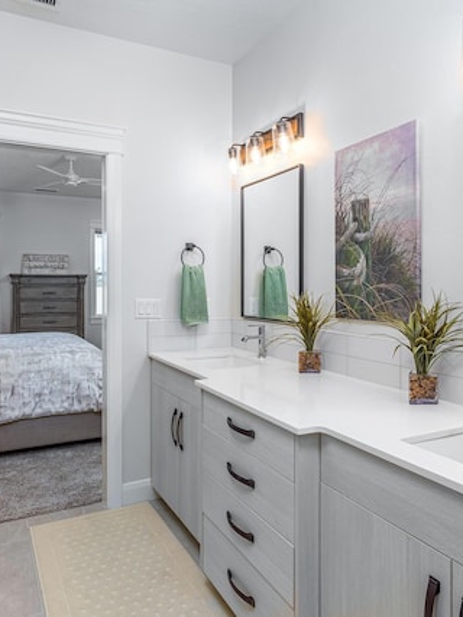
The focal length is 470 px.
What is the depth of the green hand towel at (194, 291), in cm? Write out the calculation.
Endpoints: (194, 265), (194, 326)
True size ≈ 37.1 cm
Size in the image = 326 - 265 = 61 px
Depth = focal length × true size / size in the image = 470 × 37.1 / 61 = 285.9 cm
